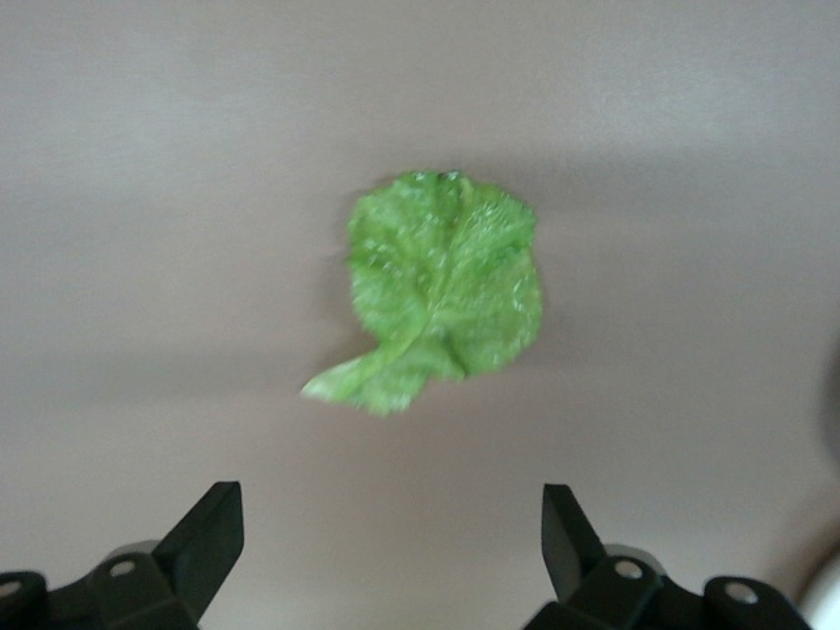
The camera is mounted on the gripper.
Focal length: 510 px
[request] How big is the sideways gap from the hand to the broad rounded end away, and which way?
[reply] It's 21 millimetres to the right.
[request] Estimate how much forward motion is left before the fingertips come level with the broad rounded end away.
[reply] 141 millimetres or so.
